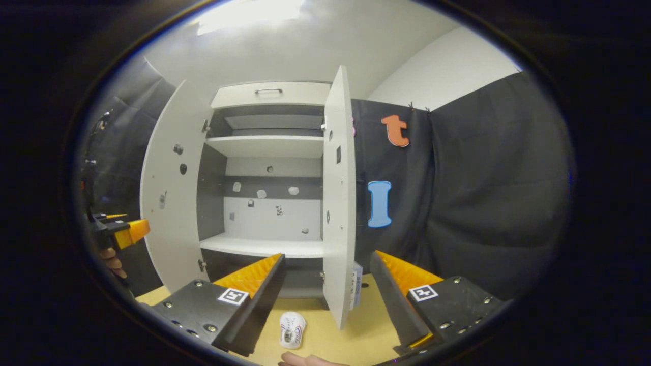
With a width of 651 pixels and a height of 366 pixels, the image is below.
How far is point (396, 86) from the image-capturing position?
157.8cm

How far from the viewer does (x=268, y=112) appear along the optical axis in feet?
2.070

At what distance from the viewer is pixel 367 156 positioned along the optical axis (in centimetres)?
99.4

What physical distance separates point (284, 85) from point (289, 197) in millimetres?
621

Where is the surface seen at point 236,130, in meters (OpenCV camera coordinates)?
(-0.518, -0.365, 0.786)

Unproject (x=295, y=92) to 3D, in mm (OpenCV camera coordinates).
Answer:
(-131, -446, 574)

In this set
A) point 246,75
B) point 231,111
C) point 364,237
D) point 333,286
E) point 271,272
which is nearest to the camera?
point 271,272

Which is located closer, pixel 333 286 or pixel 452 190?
pixel 333 286

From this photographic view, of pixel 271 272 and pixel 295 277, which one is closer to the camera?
pixel 271 272

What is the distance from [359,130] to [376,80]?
5.684 feet

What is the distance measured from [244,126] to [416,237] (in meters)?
1.381

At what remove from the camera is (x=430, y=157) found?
1.008 m

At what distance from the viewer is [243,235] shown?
0.755 meters

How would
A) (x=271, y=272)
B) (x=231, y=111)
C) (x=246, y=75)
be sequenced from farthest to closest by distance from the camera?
(x=246, y=75) > (x=231, y=111) > (x=271, y=272)

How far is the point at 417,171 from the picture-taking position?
0.988 meters

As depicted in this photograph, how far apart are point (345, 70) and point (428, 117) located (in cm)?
114.6

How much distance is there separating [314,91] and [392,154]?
0.688 meters

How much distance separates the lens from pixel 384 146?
1.010 meters

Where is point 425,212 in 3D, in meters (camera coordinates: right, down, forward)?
(0.710, 0.210, 1.000)

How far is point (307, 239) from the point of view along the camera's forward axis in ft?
2.685

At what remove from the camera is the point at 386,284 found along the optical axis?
0.312 feet

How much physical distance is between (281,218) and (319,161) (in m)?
0.402
